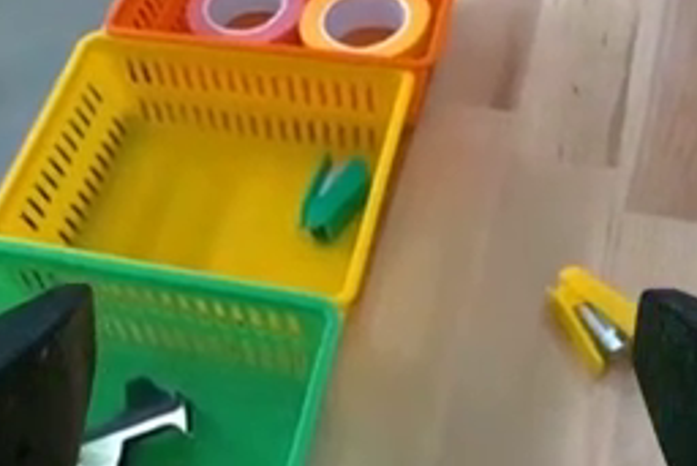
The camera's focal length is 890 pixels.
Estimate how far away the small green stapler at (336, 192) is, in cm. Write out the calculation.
True size ≈ 4.1 cm
Edges: (317, 241), (352, 155)
Size in the image = √((352 − 317)² + (241 − 155)²) = 93 px
Depth = focal length × true size ÷ size in the image = 890 × 4.1 ÷ 93 = 39.2 cm
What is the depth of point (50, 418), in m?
0.092
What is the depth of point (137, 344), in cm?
36.1
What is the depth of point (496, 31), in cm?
44.1
